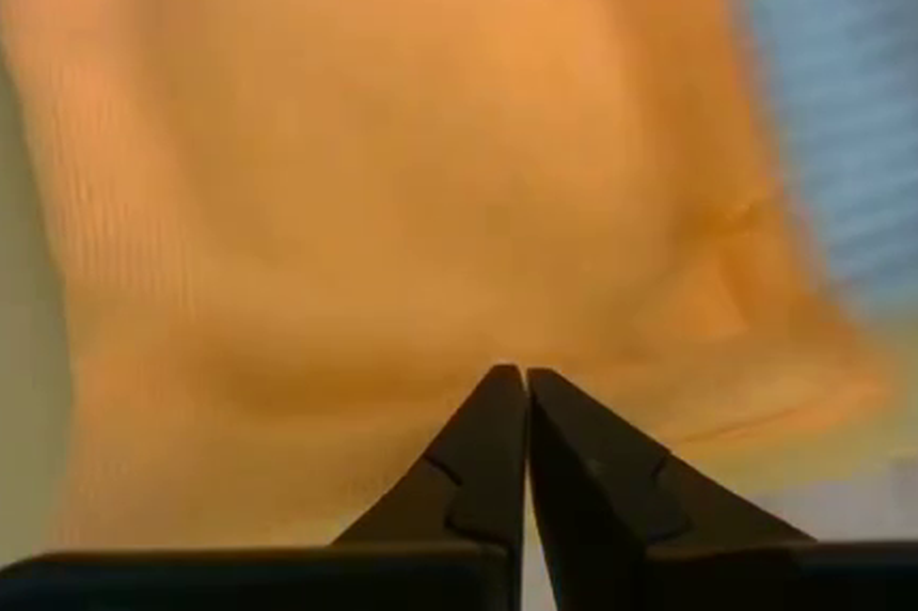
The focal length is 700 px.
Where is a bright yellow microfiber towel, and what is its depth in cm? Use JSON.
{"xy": [398, 127], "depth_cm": 15.2}
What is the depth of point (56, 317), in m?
0.185
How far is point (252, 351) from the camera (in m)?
0.150
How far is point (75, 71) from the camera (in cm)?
14.6
